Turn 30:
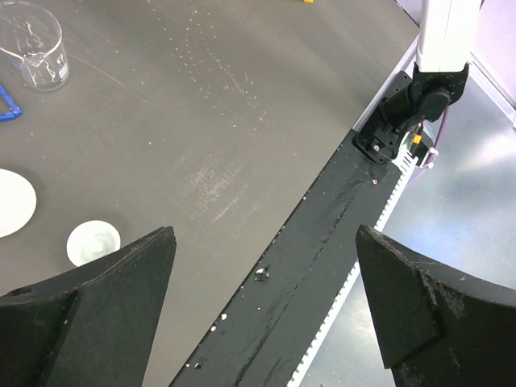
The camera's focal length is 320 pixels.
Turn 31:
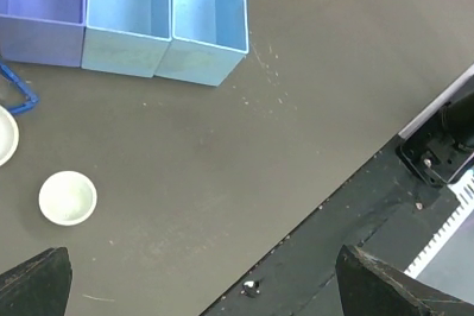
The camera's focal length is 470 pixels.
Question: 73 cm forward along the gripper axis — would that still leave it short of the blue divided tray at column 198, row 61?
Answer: No.

